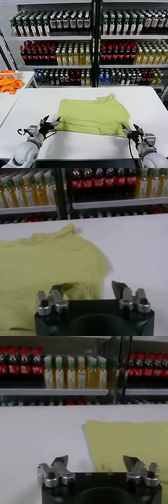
What depth does the camera see the point at x=160, y=344 at? ~49.6 inches
From where this photo was taken, how far away is the T-shirt at x=160, y=447? ~12.7 inches
Camera-to-point at x=13, y=448 range? ~12.0 inches
What is the distance between the camera and the point at x=147, y=366? ~41.0 inches
Estimate depth: the point at x=113, y=408. ~20.6 inches
distance from camera to the point at x=27, y=381? ~38.5 inches
Please give distance of the point at x=13, y=448 from the T-shirt at x=160, y=447. ~12.2 inches
